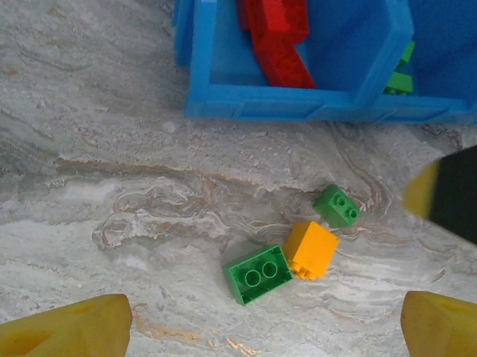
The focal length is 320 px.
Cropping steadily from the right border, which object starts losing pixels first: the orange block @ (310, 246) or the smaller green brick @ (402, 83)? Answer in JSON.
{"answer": "the smaller green brick"}
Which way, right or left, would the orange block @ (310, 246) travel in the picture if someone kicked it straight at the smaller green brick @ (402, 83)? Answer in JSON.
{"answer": "right"}
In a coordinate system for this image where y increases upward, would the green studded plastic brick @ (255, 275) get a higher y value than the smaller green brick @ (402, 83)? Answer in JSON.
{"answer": "no"}
